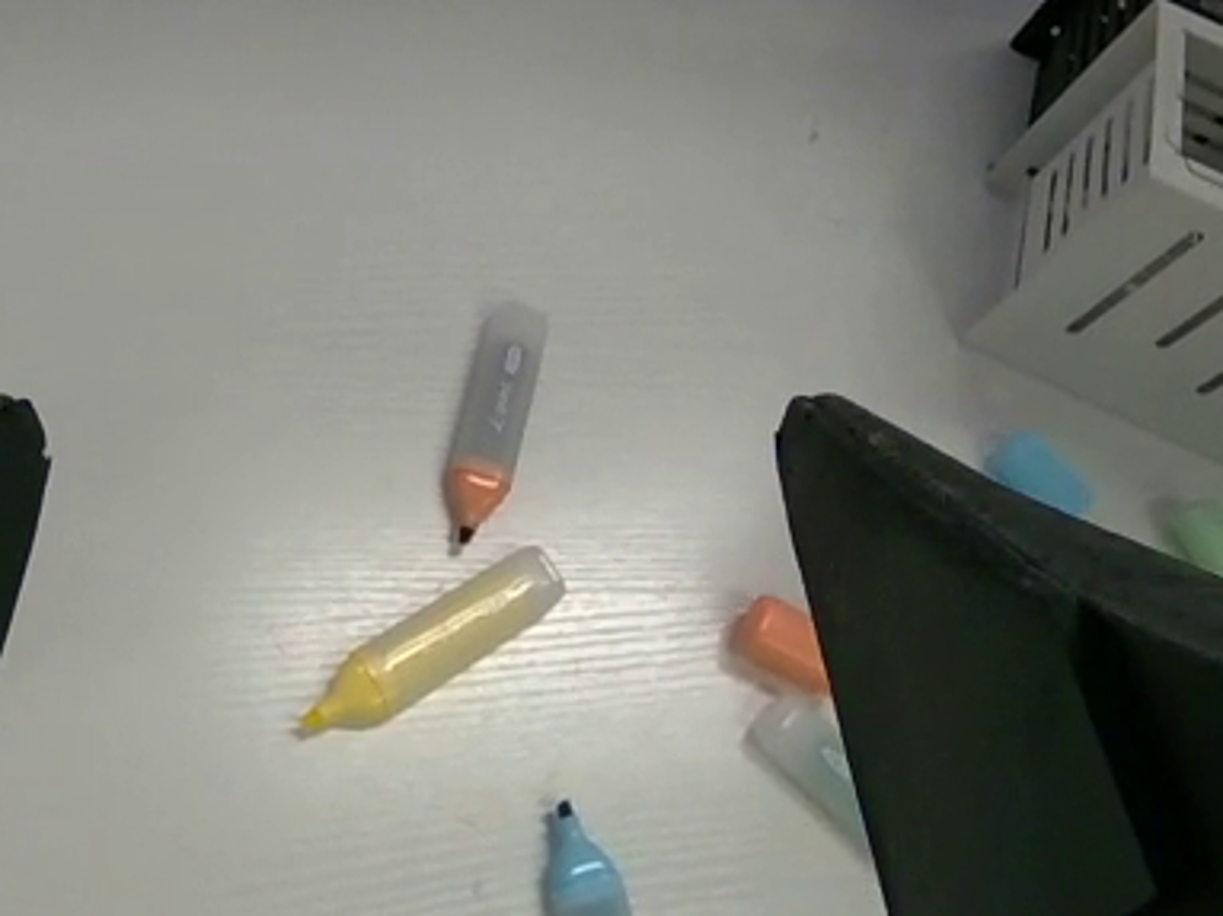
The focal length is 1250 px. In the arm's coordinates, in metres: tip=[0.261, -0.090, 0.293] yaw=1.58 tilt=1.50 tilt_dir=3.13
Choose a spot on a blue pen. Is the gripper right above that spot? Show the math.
Blue pen: at (585, 888)
Spot straight below the gripper: (223, 854)
Error right in the image ≈ 0.112 m
Error up in the image ≈ -0.007 m
Image right, in the arm's axes = (cos(yaw), sin(yaw)) = (cos(1.58), sin(1.58)) = (-0.009, 1.000)
Image up, in the arm's axes = (-sin(yaw), cos(yaw)) = (-1.000, -0.009)
Move = error right × image right + error up × image up = 0.112 × (-0.009, 1.000) + (-0.007) × (-1.000, -0.009) = (0.006, 0.112) m
New position = tip + move = (0.261, -0.090) + (0.006, 0.112) = (0.267, 0.022) m
Length of the move = √(0.006² + 0.112²) = 0.112 m
Lined up (within 0.02 m)? 0.112 ≥ 0.02, so no
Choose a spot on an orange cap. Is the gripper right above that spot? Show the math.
Orange cap: at (777, 633)
Spot straight below the gripper: (223, 854)
Error right in the image ≈ 0.187 m
Error up in the image ≈ 0.077 m
Image right, in the arm's axes = (cos(yaw), sin(yaw)) = (cos(1.58), sin(1.58)) = (-0.009, 1.000)
Image up, in the arm's axes = (-sin(yaw), cos(yaw)) = (-1.000, -0.009)
Move = error right × image right + error up × image up = 0.187 × (-0.009, 1.000) + 0.077 × (-1.000, -0.009) = (-0.079, 0.186) m
New position = tip + move = (0.261, -0.090) + (-0.079, 0.186) = (0.182, 0.096) m
Length of the move = √((-0.079)² + 0.186²) = 0.202 m
Lined up (within 0.02 m)? 0.202 ≥ 0.02, so no
